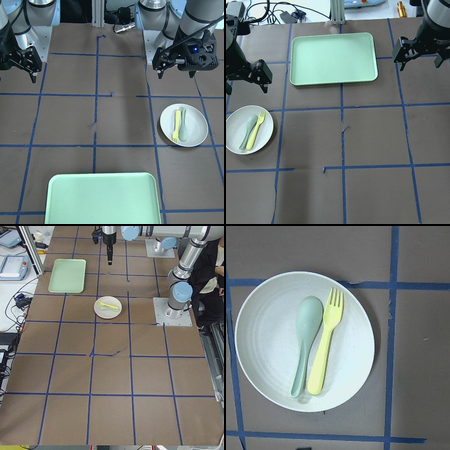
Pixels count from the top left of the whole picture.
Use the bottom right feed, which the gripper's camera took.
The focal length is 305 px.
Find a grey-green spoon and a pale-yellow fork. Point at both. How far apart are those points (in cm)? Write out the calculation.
Grey-green spoon: at (303, 336), depth ≈ 43.9 cm
Pale-yellow fork: at (323, 346), depth ≈ 44.5 cm
Gap in the image plane ≈ 3.1 cm
Depth gap = 44.5 − 43.9 = 0.6 cm
Straight-line distance = √(gap in the image plane² + depth gap²) = √(3.1² + 0.6²) = 3.2 cm
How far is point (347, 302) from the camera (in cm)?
43.1
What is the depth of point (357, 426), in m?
0.49
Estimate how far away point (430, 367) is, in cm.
45.7
